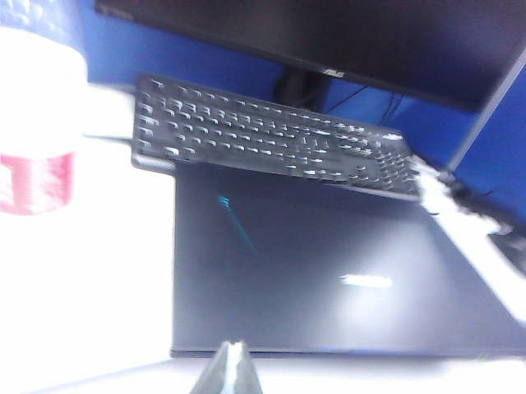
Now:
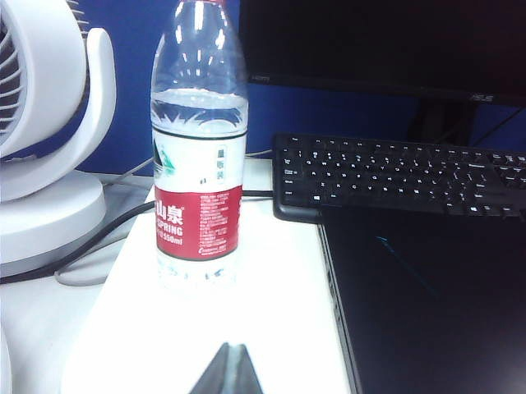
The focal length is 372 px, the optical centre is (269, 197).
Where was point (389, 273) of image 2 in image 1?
[222, 232]
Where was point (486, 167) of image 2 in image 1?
[331, 134]
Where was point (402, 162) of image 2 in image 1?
[261, 123]
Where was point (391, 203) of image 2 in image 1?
[245, 162]
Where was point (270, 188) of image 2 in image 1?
[130, 133]
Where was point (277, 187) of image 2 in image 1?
[135, 135]
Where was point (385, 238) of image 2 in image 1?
[228, 198]
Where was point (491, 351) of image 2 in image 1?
[284, 298]
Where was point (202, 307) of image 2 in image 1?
[36, 261]
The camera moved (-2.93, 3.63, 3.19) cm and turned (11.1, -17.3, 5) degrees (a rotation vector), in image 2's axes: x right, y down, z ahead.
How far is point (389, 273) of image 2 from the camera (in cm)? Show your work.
Same point in image 1: (222, 232)
Lens distortion: small
With the camera's turn undone = (222, 232) rotated by (-11.1, 17.3, -5) degrees = (343, 307)
Shift in x = 343 − 389 = -46 px
Pixels from centre = 343 − 269 = 74 px
Depth = (focal length × move right − pixels from centre × move ahead) ÷ shift = (372 × (-2.93) − 74 × 3.19) ÷ (-46) = (-1089.96 − 236.06) ÷ (-46) = -1326.02 ÷ (-46) = 28.8 cm
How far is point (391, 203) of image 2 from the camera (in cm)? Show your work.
Same point in image 1: (245, 162)
Lens distortion: small
With the camera's turn undone = (245, 162) rotated by (-11.1, 17.3, -5) degrees = (359, 232)
Shift in x = 359 − 391 = -32 px
Pixels from centre = 359 − 269 = 90 px
Depth = (focal length × move right − pixels from centre × move ahead) ÷ shift = (372 × (-2.93) − 90 × 3.19) ÷ (-32) = (-1089.96 − 287.1) ÷ (-32) = -1377.06 ÷ (-32) = 43.0 cm
